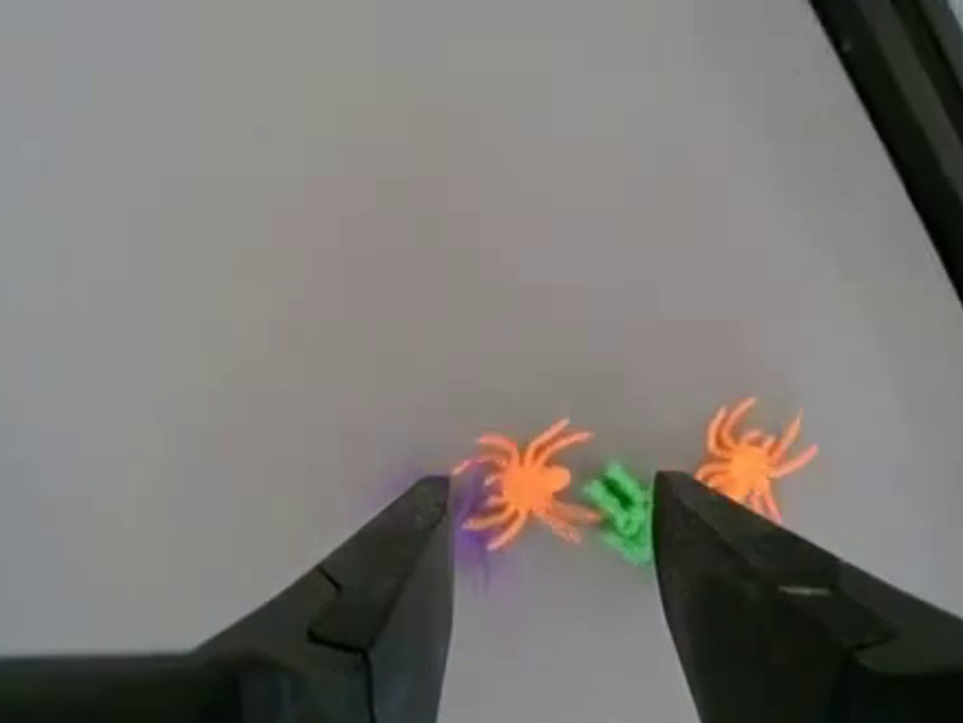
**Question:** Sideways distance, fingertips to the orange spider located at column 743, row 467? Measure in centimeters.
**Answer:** 5.1 centimeters to the right or so.

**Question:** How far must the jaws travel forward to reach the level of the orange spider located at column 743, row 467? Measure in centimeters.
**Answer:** It's 5.5 centimeters.

